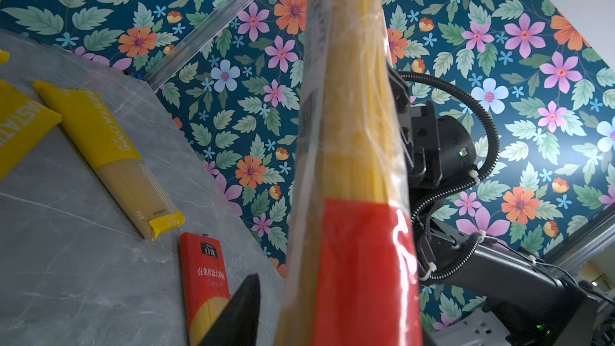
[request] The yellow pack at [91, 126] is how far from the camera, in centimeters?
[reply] 38.1 cm.
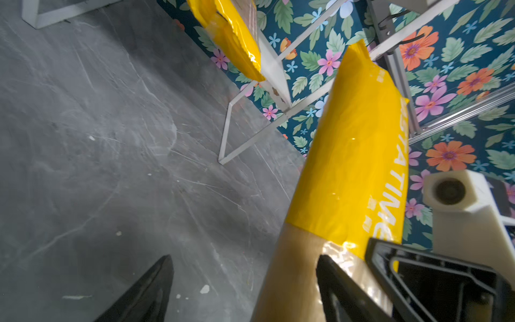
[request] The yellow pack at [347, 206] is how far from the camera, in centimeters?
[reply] 11.4 cm.
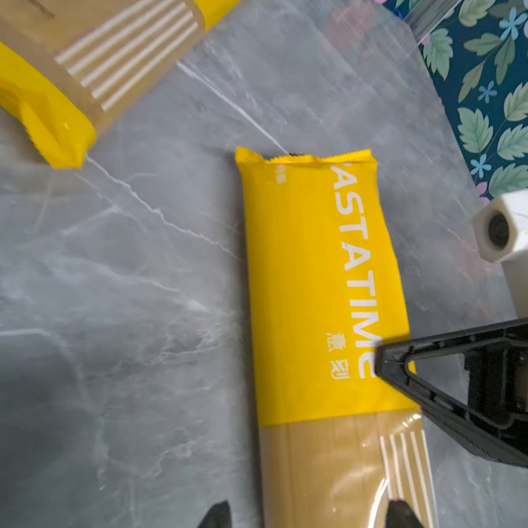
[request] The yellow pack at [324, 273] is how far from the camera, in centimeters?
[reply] 19.3 cm.
